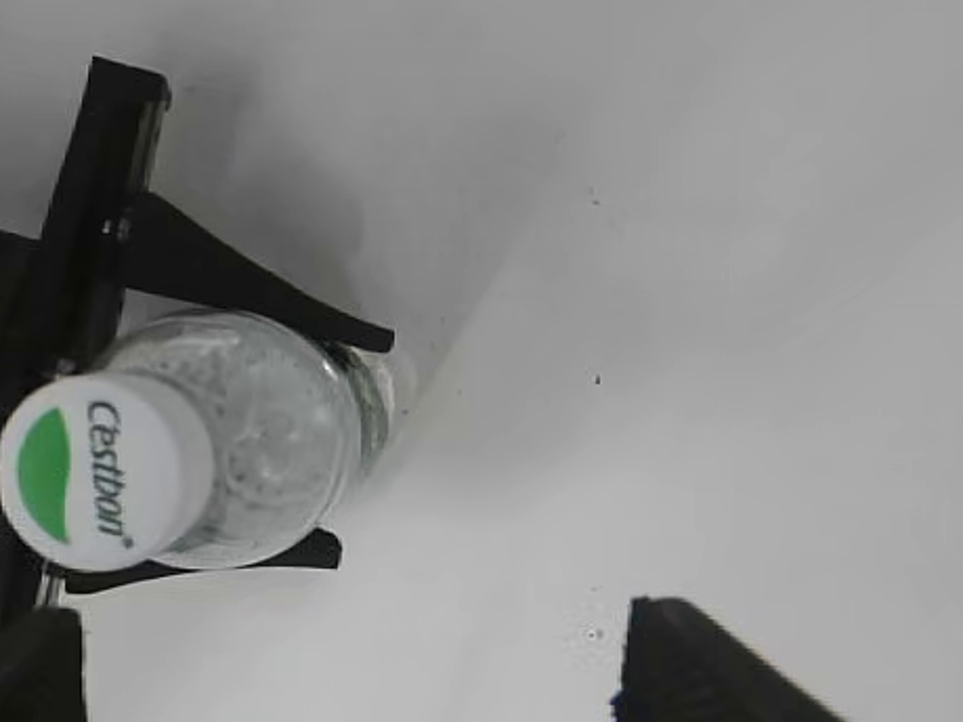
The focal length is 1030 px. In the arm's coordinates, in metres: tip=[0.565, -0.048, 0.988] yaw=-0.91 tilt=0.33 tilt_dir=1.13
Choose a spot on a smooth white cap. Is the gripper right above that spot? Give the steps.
Smooth white cap: at (95, 475)
Going straight down, the gripper lands at: (445, 455)
Offset right in the picture ≈ -0.045 m
Offset up in the picture ≈ 0.019 m
Picture right, in the arm's axes = (cos(yaw), sin(yaw)) = (cos(-0.91), sin(-0.91)) = (0.614, -0.790)
Picture up, in the arm's axes = (-sin(yaw), cos(yaw)) = (0.790, 0.614)
Move = offset right × picture right + offset up × picture up = -0.045 × (0.614, -0.790) + 0.019 × (0.790, 0.614) = (-0.013, 0.047) m
Target = tip + move = (0.565, -0.048) + (-0.013, 0.047) = (0.552, -0.001) m
Length of the move = √((-0.013)² + 0.047²) = 0.049 m
Lined up (within 0.02 m)? 0.049 ≥ 0.02, so no
